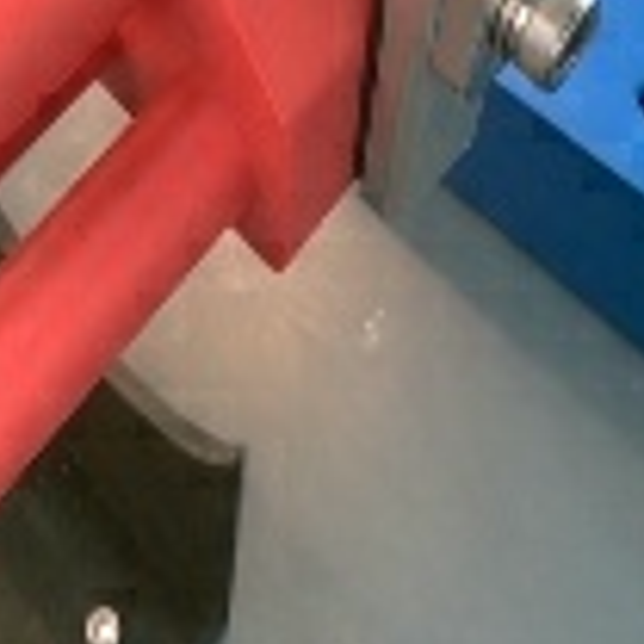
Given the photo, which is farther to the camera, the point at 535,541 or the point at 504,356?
the point at 504,356

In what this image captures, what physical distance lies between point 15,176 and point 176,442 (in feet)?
0.53

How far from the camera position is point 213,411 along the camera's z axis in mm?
338

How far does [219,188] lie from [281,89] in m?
0.02

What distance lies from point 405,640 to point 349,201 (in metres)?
0.14

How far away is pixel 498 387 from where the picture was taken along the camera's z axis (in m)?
0.36

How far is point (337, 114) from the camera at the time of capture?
12.4cm

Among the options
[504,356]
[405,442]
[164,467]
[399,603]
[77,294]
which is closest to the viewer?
[77,294]

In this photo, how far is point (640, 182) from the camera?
347 millimetres

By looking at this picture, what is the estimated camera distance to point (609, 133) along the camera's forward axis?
0.36m

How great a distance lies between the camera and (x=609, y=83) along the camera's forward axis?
0.37 meters

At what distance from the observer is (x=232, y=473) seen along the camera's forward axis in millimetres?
248

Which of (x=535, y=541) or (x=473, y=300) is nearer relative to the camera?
(x=535, y=541)

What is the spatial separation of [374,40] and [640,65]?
28.5cm

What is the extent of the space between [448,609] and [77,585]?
0.380 feet

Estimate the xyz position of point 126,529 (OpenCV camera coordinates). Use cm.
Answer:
(-6.1, 4.8, 30.3)

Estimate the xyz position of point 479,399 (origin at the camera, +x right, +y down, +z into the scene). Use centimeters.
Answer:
(5.5, 2.0, 35.7)

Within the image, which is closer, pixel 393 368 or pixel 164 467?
pixel 164 467

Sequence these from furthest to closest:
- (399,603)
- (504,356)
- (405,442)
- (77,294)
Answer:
(504,356)
(405,442)
(399,603)
(77,294)

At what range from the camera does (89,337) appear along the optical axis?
117 mm

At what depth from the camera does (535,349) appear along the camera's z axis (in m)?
0.37

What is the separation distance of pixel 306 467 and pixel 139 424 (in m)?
0.08

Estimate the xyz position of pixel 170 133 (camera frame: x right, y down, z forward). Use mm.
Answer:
(-20, -18, 122)
